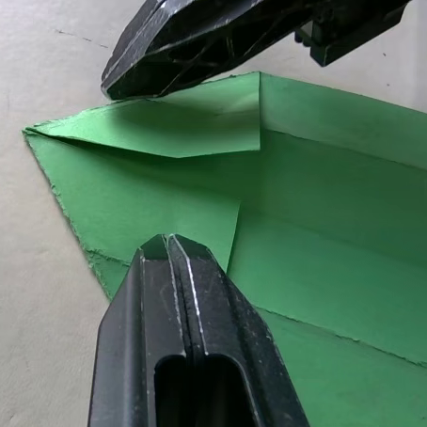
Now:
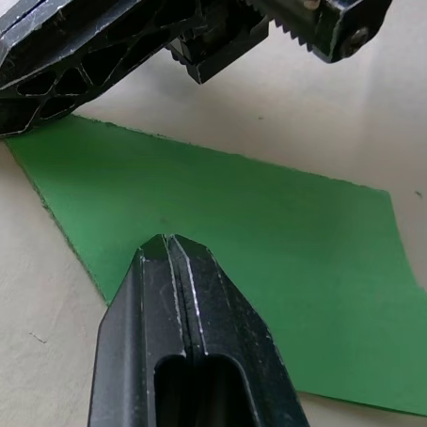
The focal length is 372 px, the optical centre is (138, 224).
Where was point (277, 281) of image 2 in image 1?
[348, 379]
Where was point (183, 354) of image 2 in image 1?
on the gripper
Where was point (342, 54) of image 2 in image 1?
moved
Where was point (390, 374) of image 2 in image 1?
out of view
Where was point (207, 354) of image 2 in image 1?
on the gripper
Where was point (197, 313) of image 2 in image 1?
on the gripper
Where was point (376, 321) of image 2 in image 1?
out of view
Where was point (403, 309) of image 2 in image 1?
out of view
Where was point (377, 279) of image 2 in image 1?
out of view
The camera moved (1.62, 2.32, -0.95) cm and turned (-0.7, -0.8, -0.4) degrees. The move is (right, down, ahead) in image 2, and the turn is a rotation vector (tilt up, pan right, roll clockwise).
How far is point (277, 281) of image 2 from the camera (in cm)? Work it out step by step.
In image 1: (348, 379)
Lens distortion: small
With the camera's turn undone = (348, 379) rotated by (0.7, 0.8, 0.4) degrees = (353, 376)
Disparity in y = 376 - 281 = 95 px
Pixels from centre = 376 - 224 = 152 px
Depth = (focal length × move down - pixels from centre × move ahead) / disparity = (372 × 2.32 - 152 × (-0.95)) / 95 = (863.04 - (-144.4)) / 95 = 1007.44 / 95 = 10.6 cm
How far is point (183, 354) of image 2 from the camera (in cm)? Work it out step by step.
In image 1: it moves with the camera, so can't triangulate
Depth by eye ≈ 5.8 cm
